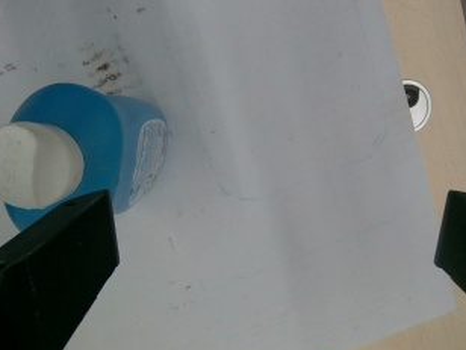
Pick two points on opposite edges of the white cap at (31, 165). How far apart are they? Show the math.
Actual size ≈ 3.1 cm
Endpoints: (31, 123), (31, 208)
Apparent size = 208 − 123 = 85 px
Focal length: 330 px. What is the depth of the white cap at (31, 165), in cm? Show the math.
Distance from the camera = focal length × actual size ÷ apparent size = 330 × 3.1 ÷ 85 = 12.0 cm
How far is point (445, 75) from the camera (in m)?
0.342
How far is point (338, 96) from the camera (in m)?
0.316
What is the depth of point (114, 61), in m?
0.294
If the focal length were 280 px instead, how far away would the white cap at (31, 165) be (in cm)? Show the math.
Distance from the camera = focal length × actual size ÷ apparent size = 280 × 3.1 ÷ 85 = 10.2 cm
